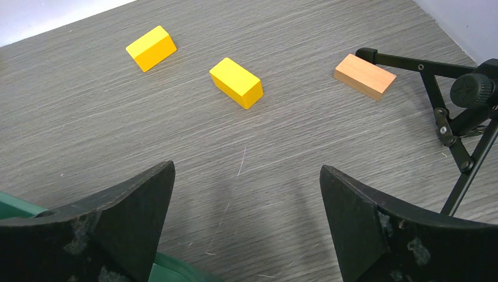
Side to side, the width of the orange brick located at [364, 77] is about 2.9 centimetres.
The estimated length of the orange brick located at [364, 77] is 5.0 centimetres.
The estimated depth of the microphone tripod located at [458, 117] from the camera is 19.0 centimetres.
